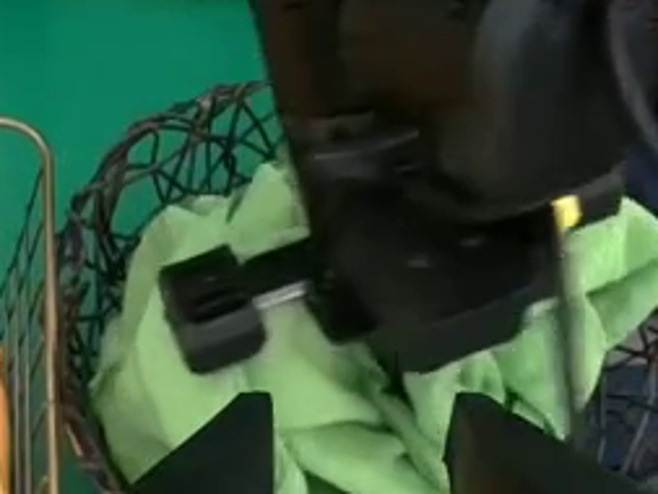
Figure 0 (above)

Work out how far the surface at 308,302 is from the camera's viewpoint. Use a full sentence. In this image, the depth of the surface at 308,302 is roughly 31.0 centimetres.
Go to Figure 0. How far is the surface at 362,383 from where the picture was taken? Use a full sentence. The surface at 362,383 has a depth from the camera of 31.8 centimetres.
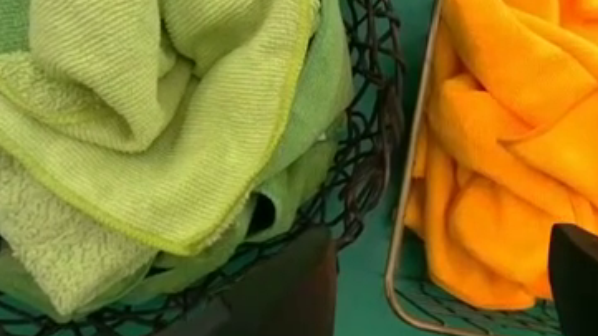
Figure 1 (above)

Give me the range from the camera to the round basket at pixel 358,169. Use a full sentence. The camera's distance to the round basket at pixel 358,169 comes out to 31.7 centimetres.
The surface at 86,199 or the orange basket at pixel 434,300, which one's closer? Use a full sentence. In the depth comparison of the orange basket at pixel 434,300 and the surface at 86,199, the closer one is the surface at 86,199.
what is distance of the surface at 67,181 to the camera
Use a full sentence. In this image, the depth of the surface at 67,181 is roughly 23.0 centimetres.
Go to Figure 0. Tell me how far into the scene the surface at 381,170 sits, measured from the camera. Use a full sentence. The distance from the camera to the surface at 381,170 is 25.9 centimetres.
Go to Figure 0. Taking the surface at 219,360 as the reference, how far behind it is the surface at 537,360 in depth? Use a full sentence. With the surface at 219,360 set to zero depth, the surface at 537,360 sits at 5.3 centimetres.
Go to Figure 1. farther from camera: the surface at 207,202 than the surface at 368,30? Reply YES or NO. NO
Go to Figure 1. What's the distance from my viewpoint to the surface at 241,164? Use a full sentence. The z-distance from the camera to the surface at 241,164 is 22.8 centimetres.
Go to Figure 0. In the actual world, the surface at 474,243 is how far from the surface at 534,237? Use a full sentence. In the real scene, the surface at 474,243 and the surface at 534,237 are separated by 1.8 centimetres, point to point.
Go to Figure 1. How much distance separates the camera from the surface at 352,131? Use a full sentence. The distance between the lens and the surface at 352,131 is 34.6 centimetres.
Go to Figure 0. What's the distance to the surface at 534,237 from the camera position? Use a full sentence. The surface at 534,237 appears at a camera distance of 26.0 centimetres.
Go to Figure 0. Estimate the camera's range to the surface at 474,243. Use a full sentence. From the look of it, the surface at 474,243 is 26.0 centimetres from the camera.
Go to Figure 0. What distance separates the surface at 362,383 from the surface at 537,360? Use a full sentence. The direct distance between the surface at 362,383 and the surface at 537,360 works out to 8.3 centimetres.
